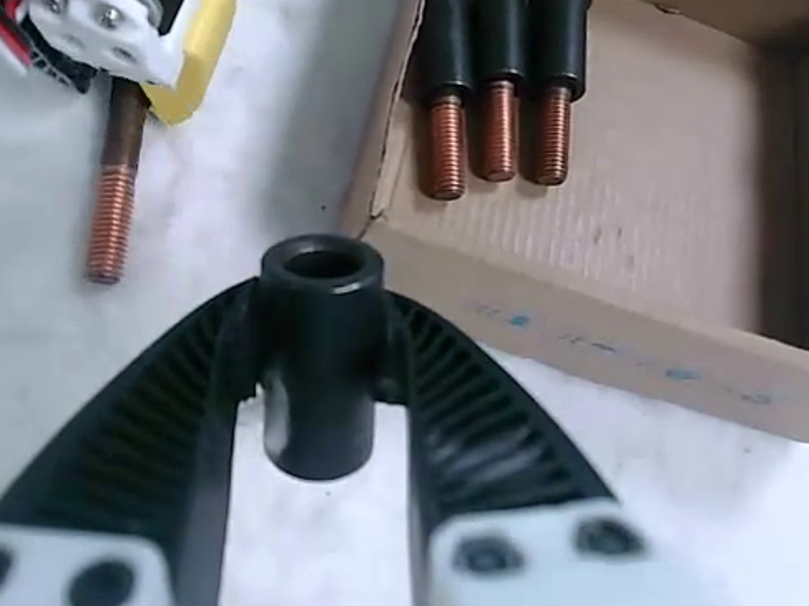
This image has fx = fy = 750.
1. what is distance of the black sleeve to the camera
Answer in cm. Return JSON.
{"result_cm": 11.8}
2. What's the end-to-end length of the black sleeve in cm? Return JSON.
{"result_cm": 4.1}
3. gripper aperture needed for the black sleeve in cm? Return JSON.
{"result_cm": 1.9}
